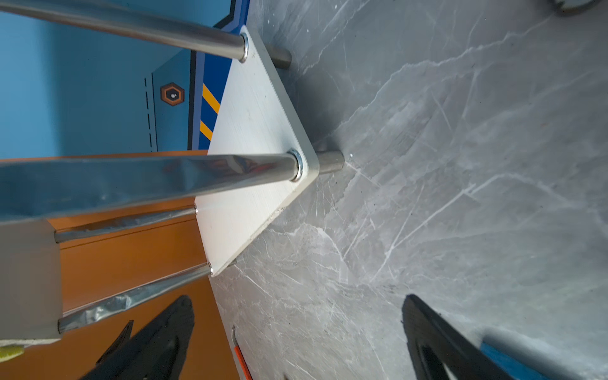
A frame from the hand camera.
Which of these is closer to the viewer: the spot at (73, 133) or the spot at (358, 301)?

the spot at (358, 301)

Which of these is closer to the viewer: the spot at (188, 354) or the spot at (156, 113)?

the spot at (156, 113)

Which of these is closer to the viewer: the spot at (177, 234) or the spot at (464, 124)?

the spot at (464, 124)

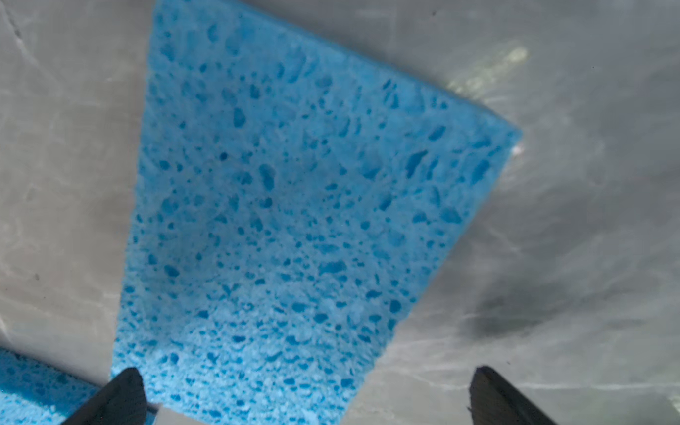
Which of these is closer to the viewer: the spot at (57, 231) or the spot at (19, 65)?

the spot at (19, 65)

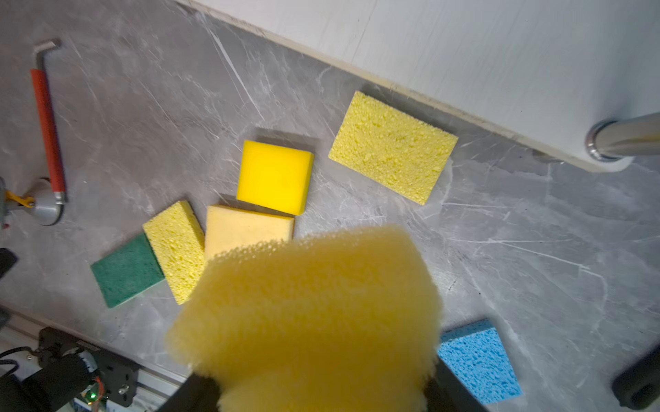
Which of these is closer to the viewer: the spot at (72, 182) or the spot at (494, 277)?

the spot at (494, 277)

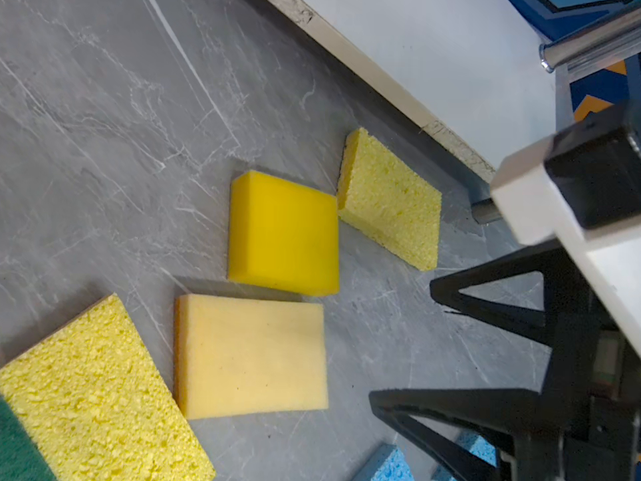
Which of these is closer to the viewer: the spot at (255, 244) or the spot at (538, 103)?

the spot at (255, 244)

